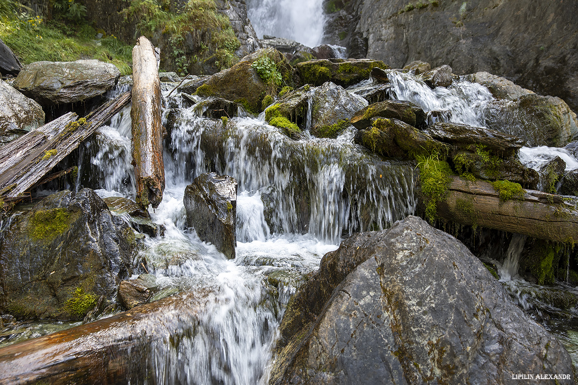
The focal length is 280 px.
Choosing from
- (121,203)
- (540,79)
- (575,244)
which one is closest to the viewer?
(575,244)

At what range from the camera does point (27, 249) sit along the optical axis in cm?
316

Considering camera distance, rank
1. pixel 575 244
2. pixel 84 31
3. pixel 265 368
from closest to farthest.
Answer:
pixel 265 368
pixel 575 244
pixel 84 31

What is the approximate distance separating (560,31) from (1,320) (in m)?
13.8

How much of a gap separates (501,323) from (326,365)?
1271mm

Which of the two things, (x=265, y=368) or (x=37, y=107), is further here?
(x=37, y=107)

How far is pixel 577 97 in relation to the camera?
826 cm

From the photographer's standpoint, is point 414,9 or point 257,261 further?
point 414,9

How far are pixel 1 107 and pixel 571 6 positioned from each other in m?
14.5

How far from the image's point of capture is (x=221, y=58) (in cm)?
1252

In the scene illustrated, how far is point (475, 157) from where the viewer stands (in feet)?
14.6

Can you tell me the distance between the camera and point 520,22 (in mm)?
9609

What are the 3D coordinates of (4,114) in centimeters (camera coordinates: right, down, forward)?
(-540, -149, 541)

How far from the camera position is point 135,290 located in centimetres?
305

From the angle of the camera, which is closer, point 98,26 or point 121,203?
point 121,203

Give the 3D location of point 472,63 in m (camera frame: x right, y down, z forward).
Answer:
(7.09, -4.99, 11.00)

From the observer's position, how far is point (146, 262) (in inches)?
144

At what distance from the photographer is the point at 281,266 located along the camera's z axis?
3883mm

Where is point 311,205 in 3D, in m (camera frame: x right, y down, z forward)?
(0.41, 0.24, 5.30)

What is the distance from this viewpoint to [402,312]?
1.99 meters

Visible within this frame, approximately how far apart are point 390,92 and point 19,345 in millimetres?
8468

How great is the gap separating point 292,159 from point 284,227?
1.31 m

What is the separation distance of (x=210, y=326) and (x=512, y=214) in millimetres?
4073
